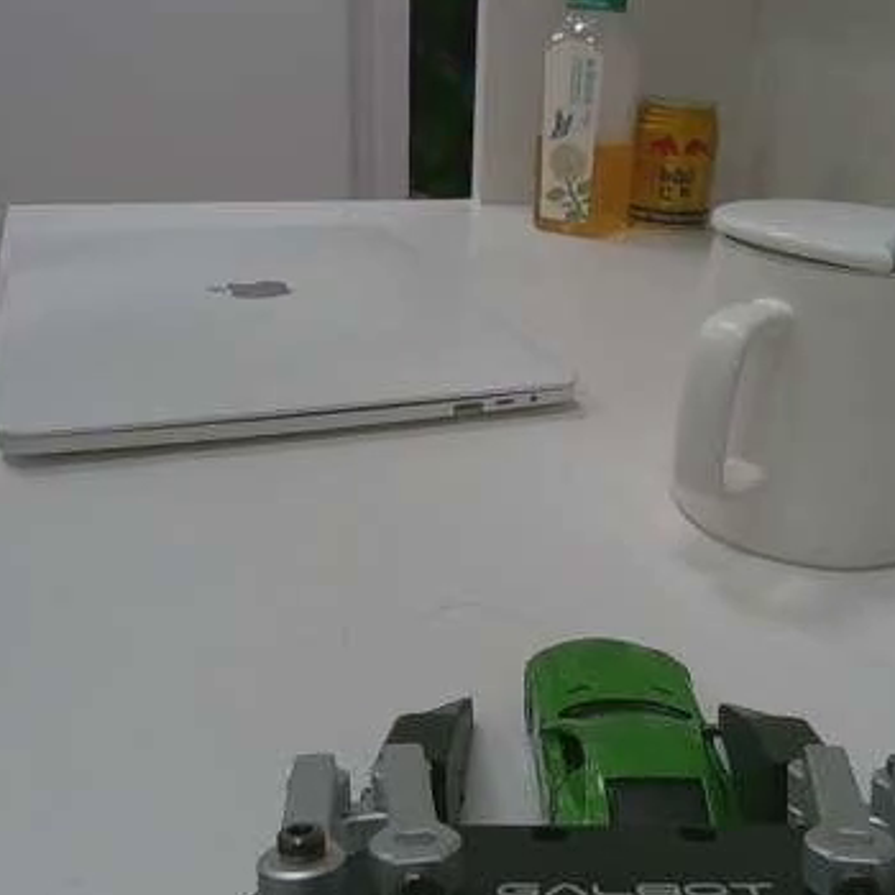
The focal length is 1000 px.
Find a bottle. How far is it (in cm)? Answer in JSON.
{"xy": [589, 106], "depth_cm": 67.2}
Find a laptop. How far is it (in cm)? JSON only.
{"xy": [185, 336], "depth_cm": 42.6}
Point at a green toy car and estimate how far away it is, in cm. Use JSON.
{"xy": [627, 758], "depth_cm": 18.9}
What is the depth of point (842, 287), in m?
0.271
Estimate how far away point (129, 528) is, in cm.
30.1
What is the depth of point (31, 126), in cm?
206.6
